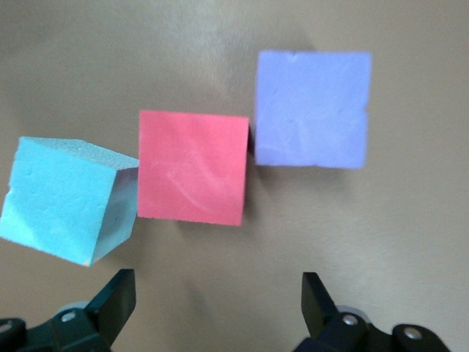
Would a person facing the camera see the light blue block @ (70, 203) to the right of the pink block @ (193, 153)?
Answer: yes
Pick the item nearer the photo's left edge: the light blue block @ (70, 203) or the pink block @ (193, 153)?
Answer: the light blue block
